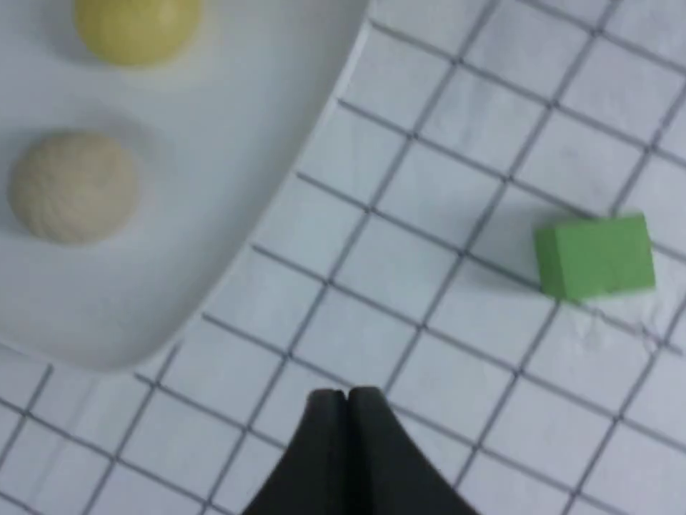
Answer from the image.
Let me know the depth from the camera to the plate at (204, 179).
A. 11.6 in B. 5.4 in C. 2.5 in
A
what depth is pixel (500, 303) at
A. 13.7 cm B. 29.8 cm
B
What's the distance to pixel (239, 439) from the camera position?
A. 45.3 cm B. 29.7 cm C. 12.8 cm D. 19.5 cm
B
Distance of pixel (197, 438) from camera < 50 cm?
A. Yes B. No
A
